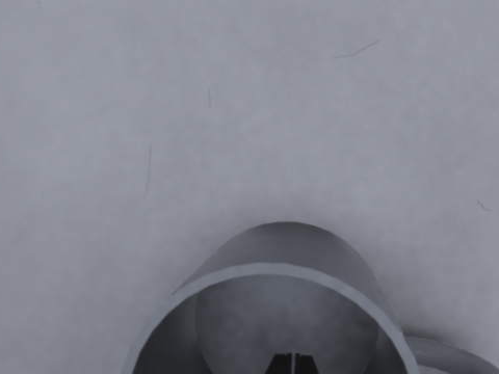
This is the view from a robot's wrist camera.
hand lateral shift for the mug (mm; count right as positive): -6
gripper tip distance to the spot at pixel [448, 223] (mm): 100
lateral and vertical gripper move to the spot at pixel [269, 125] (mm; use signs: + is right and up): [-13, 59]
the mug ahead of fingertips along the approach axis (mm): 66
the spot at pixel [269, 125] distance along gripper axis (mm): 84
